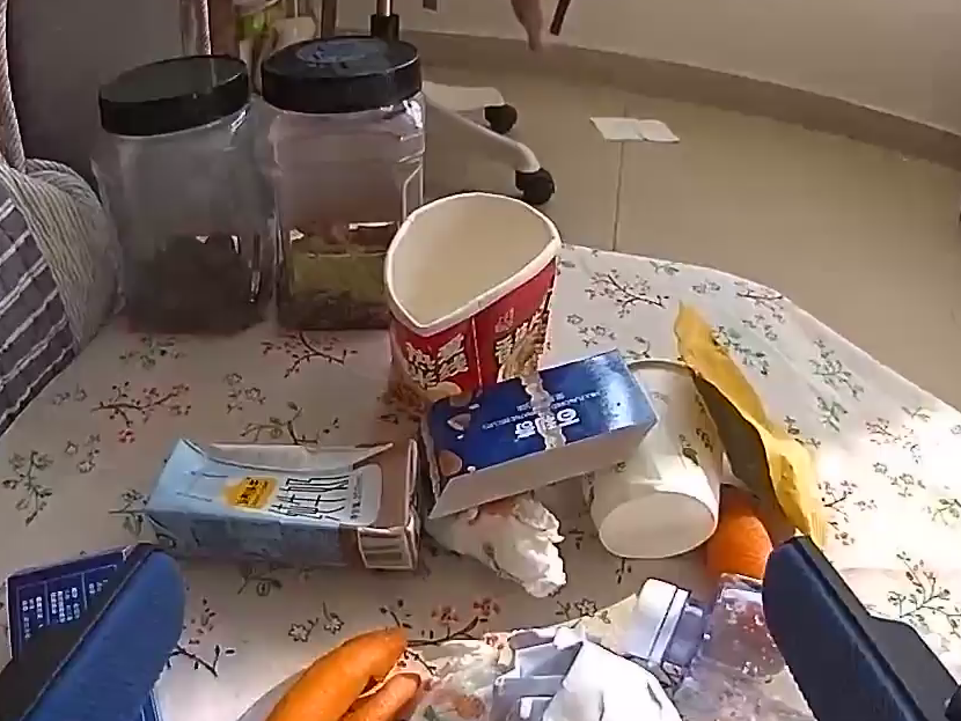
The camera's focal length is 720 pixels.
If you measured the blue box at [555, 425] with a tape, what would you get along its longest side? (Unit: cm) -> 9.8
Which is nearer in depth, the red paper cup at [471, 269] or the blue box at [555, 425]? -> blue box
